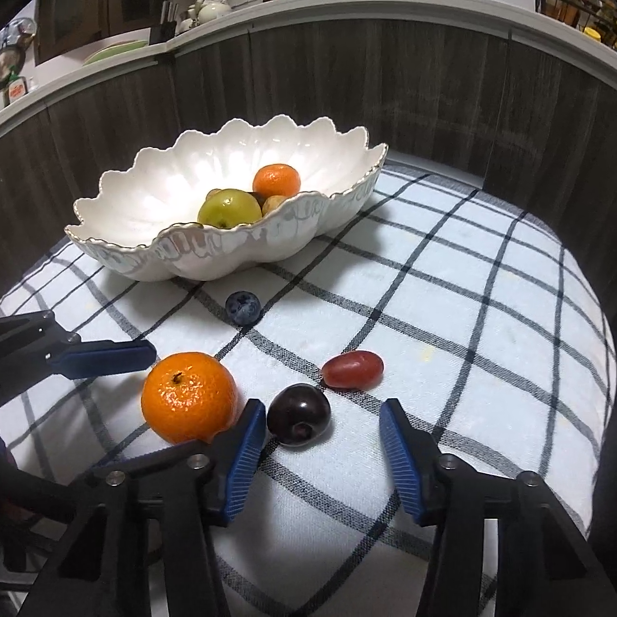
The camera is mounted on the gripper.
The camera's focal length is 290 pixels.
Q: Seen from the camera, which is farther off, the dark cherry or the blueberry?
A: The blueberry
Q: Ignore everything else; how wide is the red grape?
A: 2.0cm
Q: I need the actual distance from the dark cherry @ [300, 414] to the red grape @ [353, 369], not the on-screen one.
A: 3.6cm
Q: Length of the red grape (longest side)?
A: 3.1cm
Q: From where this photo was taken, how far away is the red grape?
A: 13.7cm
